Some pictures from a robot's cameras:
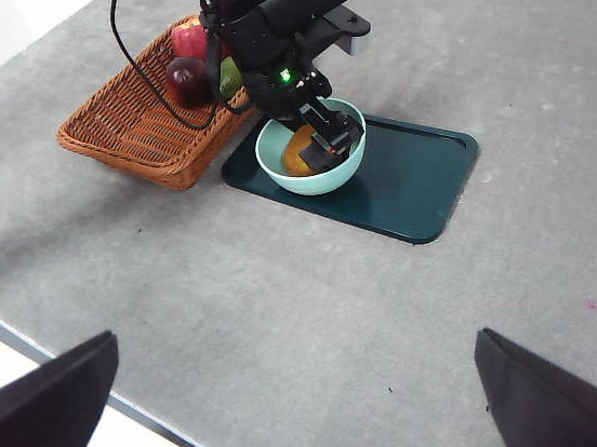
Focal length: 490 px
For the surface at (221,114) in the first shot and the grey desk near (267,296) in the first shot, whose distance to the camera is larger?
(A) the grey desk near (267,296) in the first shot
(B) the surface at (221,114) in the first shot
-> (B) the surface at (221,114) in the first shot
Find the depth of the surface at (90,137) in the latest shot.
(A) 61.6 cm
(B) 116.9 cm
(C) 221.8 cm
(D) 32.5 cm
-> (A) 61.6 cm
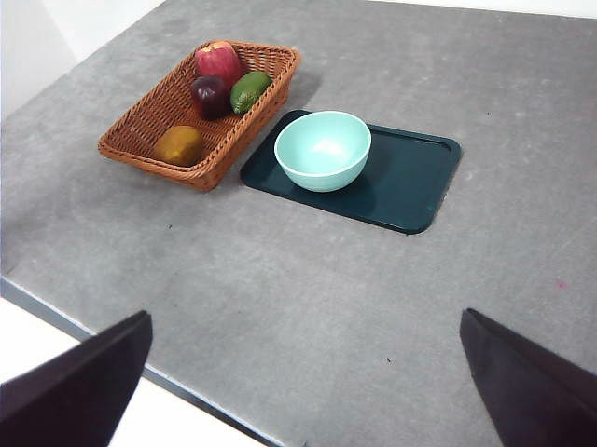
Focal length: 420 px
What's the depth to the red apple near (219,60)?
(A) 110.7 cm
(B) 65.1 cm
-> (B) 65.1 cm
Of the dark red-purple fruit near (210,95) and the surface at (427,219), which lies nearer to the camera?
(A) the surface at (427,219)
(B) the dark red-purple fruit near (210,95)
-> (A) the surface at (427,219)
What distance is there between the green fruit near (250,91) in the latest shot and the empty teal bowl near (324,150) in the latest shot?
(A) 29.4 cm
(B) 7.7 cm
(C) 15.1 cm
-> (C) 15.1 cm
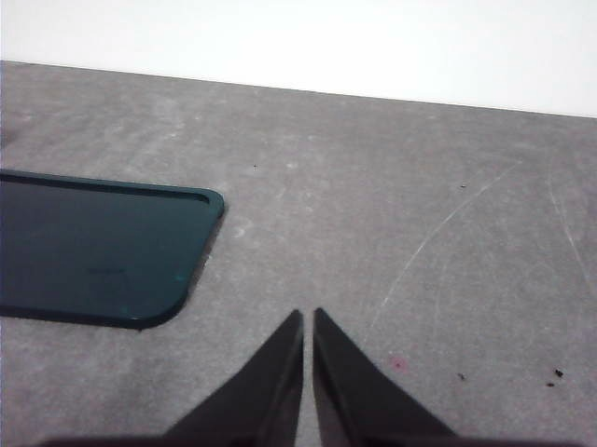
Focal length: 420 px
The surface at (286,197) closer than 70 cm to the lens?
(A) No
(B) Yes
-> (B) Yes
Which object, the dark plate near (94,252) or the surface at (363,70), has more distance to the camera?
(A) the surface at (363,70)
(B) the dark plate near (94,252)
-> (A) the surface at (363,70)
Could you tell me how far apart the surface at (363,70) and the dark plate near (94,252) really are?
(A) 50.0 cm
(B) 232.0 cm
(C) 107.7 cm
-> (A) 50.0 cm
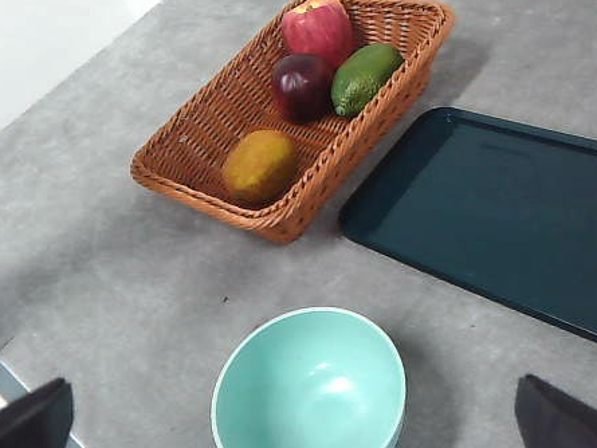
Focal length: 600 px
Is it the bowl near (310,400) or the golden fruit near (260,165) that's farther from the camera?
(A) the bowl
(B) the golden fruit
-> (B) the golden fruit
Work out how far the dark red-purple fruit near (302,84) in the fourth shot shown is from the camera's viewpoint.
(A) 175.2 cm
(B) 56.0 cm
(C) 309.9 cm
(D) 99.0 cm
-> (B) 56.0 cm
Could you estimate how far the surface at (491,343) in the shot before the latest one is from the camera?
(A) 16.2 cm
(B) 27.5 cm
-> (B) 27.5 cm
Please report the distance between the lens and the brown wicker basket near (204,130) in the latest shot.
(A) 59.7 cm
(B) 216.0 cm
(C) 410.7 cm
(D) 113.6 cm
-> (A) 59.7 cm
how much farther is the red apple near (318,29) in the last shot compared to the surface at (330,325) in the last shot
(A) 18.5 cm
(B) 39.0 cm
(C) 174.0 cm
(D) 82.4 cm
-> (A) 18.5 cm
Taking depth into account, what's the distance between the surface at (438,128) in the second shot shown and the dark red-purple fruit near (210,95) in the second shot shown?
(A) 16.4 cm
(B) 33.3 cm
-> (B) 33.3 cm
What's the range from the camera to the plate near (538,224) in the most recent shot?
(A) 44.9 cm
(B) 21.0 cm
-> (A) 44.9 cm
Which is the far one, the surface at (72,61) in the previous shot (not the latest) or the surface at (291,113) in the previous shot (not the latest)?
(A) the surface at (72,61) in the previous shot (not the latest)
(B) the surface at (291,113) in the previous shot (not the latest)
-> (A) the surface at (72,61) in the previous shot (not the latest)
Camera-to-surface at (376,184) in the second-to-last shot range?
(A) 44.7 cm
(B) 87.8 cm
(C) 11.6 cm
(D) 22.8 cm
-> (A) 44.7 cm
